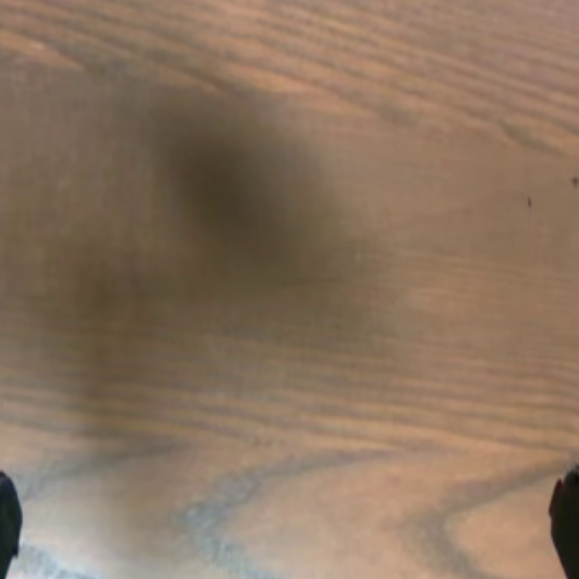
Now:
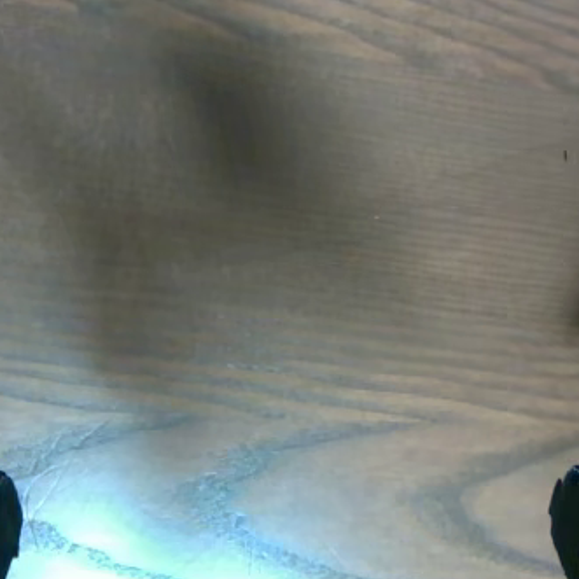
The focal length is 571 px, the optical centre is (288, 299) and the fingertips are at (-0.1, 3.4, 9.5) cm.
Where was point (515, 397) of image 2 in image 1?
[492, 426]
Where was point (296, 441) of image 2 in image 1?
[283, 468]
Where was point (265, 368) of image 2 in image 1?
[252, 396]
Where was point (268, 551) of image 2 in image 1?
out of view
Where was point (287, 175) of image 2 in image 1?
[273, 219]
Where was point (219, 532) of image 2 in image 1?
[208, 559]
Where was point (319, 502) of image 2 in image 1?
[305, 530]
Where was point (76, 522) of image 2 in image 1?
[66, 547]
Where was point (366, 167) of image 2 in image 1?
[347, 211]
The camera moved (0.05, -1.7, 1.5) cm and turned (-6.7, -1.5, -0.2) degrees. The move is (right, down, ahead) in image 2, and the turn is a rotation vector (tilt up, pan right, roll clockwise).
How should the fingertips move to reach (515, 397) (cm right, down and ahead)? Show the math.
Same point in image 1: (492, 426)
Lens distortion: small
Without the rotation = (492, 426) rotated by (6.7, 1.5, 0.2) degrees = (505, 359)
Parallax in y = 359 − 397 = -38 px
Pixels from centre = 359 − 299 = 60 px
Depth = (focal length × move down − pixels from centre × move ahead) ÷ parallax = (571 × (-1.7) − 60 × 1.5) ÷ (-38) = (-970.7 − 90) ÷ (-38) = -1060.7 ÷ (-38) = 27.9 cm
Right of the camera ≈ 11.2 cm
Down from the camera ≈ 4.9 cm
From the fingertips = (right, down, depth) − fingertips = (11.2, 4.9, 27.9) − (-0.1, 3.4, 9.5) = (11.3, 1.5, 18.4) cm
Is that point where the fingertips would close? no
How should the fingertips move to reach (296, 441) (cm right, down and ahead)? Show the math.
Same point in image 1: (283, 468)
Lens distortion: small
Without the rotation = (283, 468) rotated by (6.7, 1.5, 0.2) degrees = (297, 398)
Parallax in y = 398 − 441 = -43 px
Pixels from centre = 398 − 299 = 99 px
Depth = (focal length × move down − pixels from centre × move ahead) ÷ parallax = (571 × (-1.7) − 99 × 1.5) ÷ (-43) = (-970.7 − 148.5) ÷ (-43) = -1119.2 ÷ (-43) = 26.0 cm
Right of the camera = (x − centre x) × depth ÷ focal length = (296 − 288) × 26.0 ÷ 571 = 0.4 cm
Down from the camera = (y − centre y) × depth ÷ focal length = (441 − 299) × 26.0 ÷ 571 = 6.5 cm
From the fingertips = (right, down, depth) − fingertips = (0.4, 6.5, 26.0) − (-0.1, 3.4, 9.5) = (0.5, 3.1, 16.5) cm
Is that point where the fingertips would close? no
